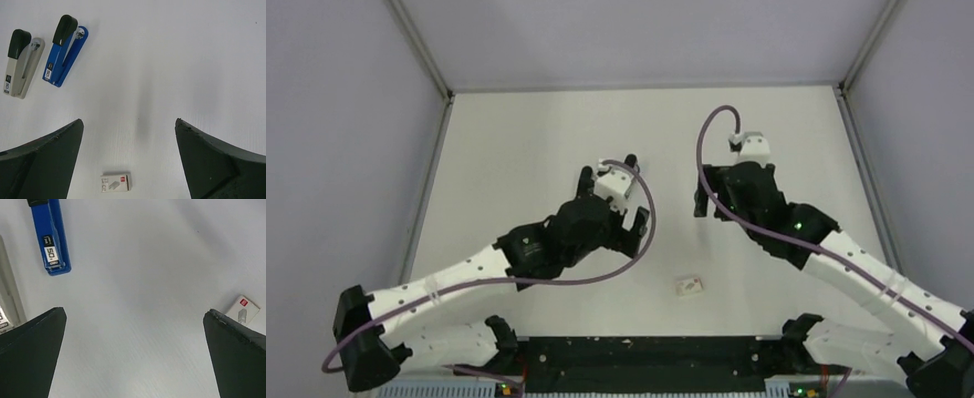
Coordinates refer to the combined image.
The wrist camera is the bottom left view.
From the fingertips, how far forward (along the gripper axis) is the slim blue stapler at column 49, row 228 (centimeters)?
17.2 centimeters.
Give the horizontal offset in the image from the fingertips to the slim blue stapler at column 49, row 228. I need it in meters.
0.108 meters left.
